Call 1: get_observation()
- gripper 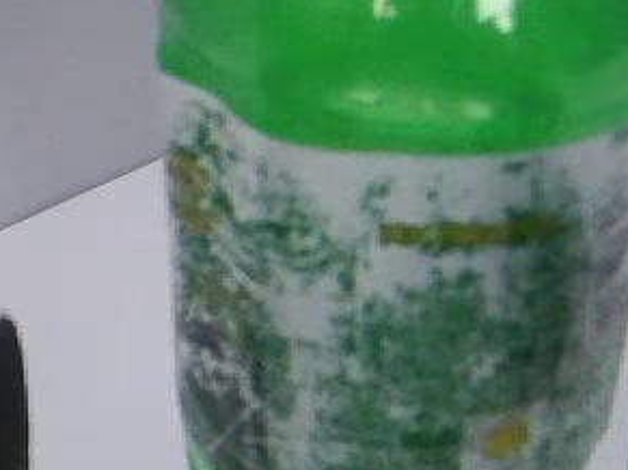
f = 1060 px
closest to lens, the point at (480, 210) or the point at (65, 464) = the point at (480, 210)
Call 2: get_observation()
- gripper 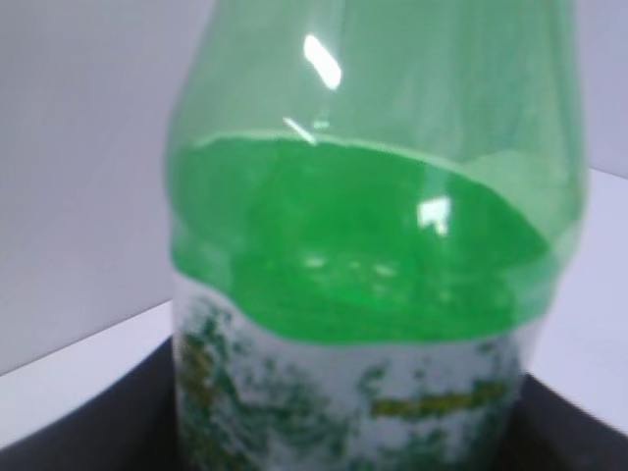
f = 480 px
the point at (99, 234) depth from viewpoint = 24.1 centimetres
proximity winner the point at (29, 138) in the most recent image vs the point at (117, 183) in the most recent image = the point at (29, 138) in the most recent image
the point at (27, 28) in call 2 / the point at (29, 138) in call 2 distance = 4.3 centimetres
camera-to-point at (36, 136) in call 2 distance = 20.2 centimetres
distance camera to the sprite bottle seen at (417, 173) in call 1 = 10.3 centimetres
